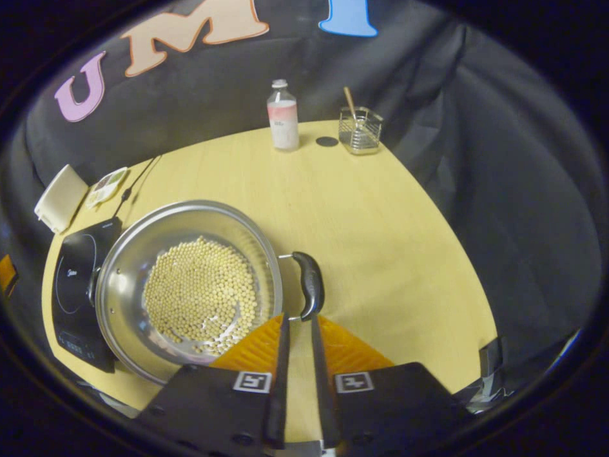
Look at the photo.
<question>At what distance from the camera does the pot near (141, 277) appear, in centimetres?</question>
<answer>23.5</answer>
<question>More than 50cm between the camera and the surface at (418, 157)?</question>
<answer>Yes</answer>
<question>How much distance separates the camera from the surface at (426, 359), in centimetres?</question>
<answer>18.2</answer>
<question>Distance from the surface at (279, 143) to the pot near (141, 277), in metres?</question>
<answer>0.403</answer>
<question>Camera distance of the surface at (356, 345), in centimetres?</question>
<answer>9.2</answer>
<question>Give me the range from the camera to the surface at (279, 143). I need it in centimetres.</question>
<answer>42.4</answer>
